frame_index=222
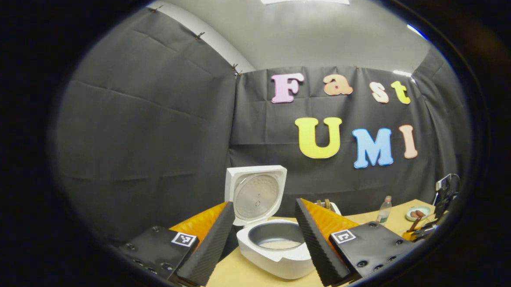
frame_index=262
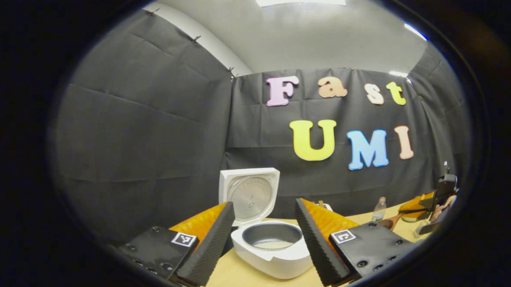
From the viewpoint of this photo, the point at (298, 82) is 105.1 cm away.
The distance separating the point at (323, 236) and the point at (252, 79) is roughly 140.4 cm.
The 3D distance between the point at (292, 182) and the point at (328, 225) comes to 85.6 cm.
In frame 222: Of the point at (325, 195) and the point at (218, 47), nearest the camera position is the point at (325, 195).
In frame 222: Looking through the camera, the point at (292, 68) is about 108.3 cm away.
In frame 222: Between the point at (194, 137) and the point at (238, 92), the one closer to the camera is the point at (194, 137).
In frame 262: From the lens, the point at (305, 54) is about 217.4 cm away.
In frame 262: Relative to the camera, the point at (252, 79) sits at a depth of 122.8 cm.
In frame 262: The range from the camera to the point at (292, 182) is 88.5 cm.
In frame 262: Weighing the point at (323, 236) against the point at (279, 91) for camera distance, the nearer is the point at (323, 236).
